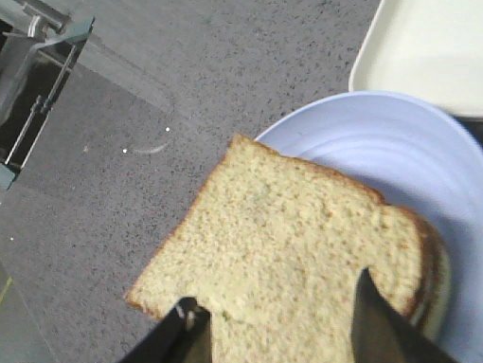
Please tell me if, in the camera image, the end effector must shift up or down to be aimed at the plate located at (392, 141). Format: JSON
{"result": "up"}
Lateral offset, tool tip to the plate located at (392, 141)? (in centimeters) Round it. Format: JSON Positive means left.
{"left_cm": -6}
Along the line the hand is pointing, how far ahead of the fingertips does the plate located at (392, 141) lie? (in centimeters) Round it. Format: JSON
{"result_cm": 14}
Is the bread located at (270, 247) still farther away than 14 cm along the line the tool tip is pointing? Format: JSON
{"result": false}
